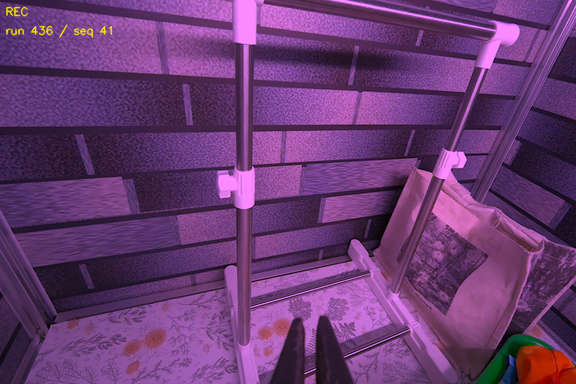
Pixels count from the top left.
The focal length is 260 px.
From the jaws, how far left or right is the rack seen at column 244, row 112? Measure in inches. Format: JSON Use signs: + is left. {"left_in": 2.7}
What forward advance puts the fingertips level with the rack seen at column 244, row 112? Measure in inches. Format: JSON {"estimate_in": 8.6}
